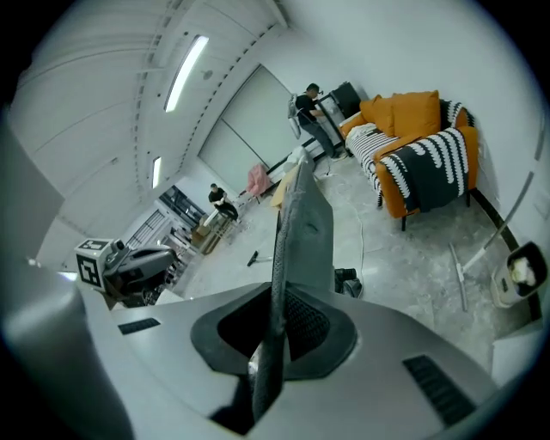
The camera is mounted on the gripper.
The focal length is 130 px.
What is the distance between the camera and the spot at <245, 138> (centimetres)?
roughly 316 cm

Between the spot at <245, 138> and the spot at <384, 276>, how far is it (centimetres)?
roughly 391 cm

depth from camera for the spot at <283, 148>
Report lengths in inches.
roughly 123 in

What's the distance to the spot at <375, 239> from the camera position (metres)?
roughly 0.85 m

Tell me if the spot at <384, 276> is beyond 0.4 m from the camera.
yep

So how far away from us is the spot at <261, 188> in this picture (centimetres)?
roughly 341 cm

